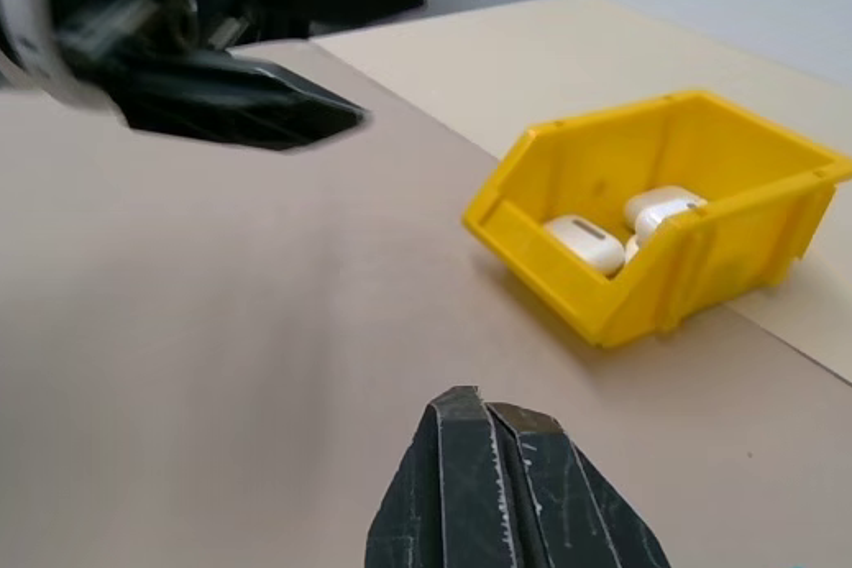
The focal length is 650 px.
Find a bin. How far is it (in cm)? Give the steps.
Pixel: (752, 255)
Opposite edges: (557, 122), (766, 284)
Apparent size = √((766 - 557)² + (284 - 122)²) = 264 px
Physical size ≈ 14.6 cm
Distance from the camera = focal length · physical size / apparent size = 650 · 14.6 / 264 = 35.9 cm
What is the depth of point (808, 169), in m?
0.337
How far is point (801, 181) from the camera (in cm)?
31.2
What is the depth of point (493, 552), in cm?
6.1
